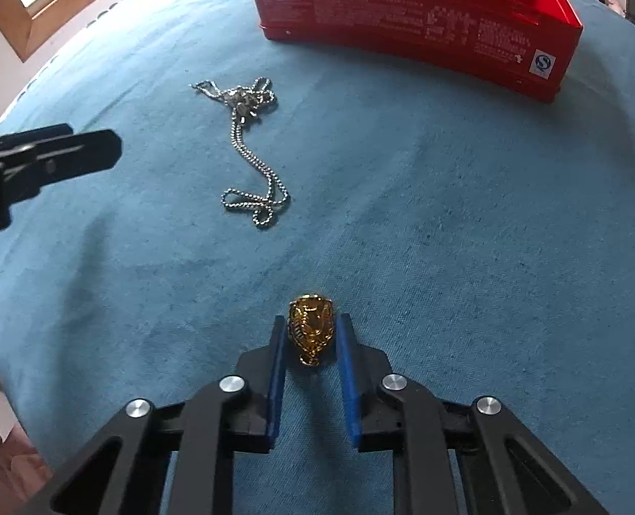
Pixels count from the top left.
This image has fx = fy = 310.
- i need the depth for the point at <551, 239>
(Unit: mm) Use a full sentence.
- The range from the camera to the point at <551, 239> is 125 millimetres.
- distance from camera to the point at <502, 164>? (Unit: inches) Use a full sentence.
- The distance from the camera to the point at <502, 164> is 6 inches.
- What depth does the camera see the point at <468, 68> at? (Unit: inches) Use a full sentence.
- The camera sees the point at <468, 68> at a depth of 7 inches.
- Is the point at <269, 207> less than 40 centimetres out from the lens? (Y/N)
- Y
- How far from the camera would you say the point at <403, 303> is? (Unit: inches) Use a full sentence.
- The estimated depth of the point at <403, 303> from the camera is 5 inches.
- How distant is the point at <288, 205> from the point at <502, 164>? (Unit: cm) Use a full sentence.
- The actual distance between the point at <502, 164> and the point at <288, 205> is close to 12 centimetres.
